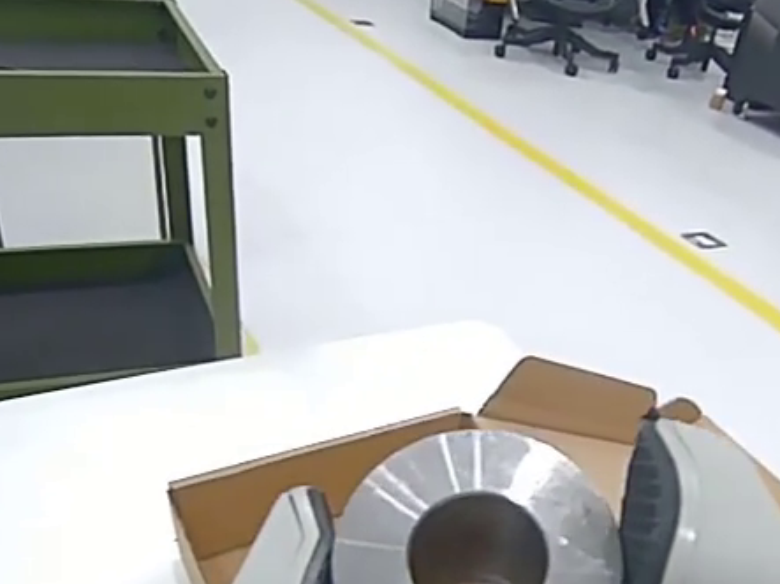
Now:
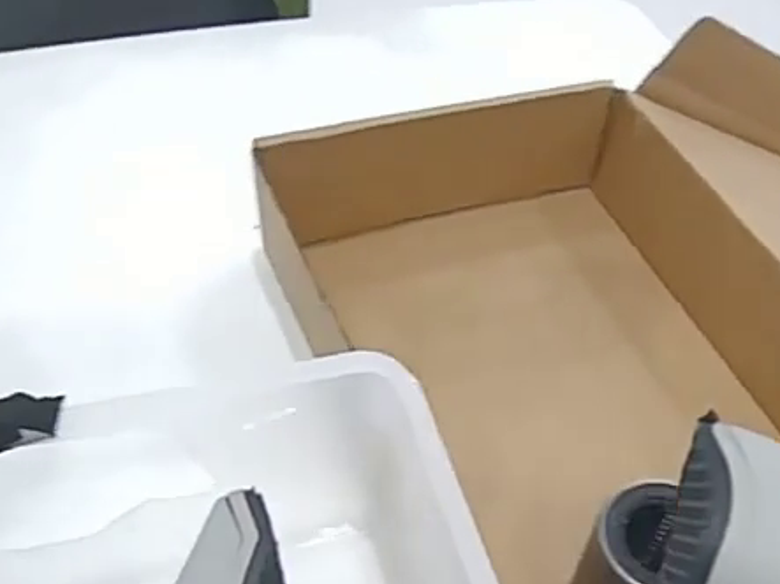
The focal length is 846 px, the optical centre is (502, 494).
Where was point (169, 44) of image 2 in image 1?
[115, 390]
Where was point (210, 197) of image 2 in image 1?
[141, 518]
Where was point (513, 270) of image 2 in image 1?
hidden
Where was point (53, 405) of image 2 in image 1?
out of view
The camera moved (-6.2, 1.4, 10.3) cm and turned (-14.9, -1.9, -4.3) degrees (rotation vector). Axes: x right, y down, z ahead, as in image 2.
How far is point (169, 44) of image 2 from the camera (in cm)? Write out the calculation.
In image 1: (115, 390)
Lens distortion: too large to triangulate
Depth by eye ≈ 54.5 cm
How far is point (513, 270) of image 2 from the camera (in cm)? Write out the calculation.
In image 1: hidden, so can't triangulate
Depth by eye ≈ 46.4 cm
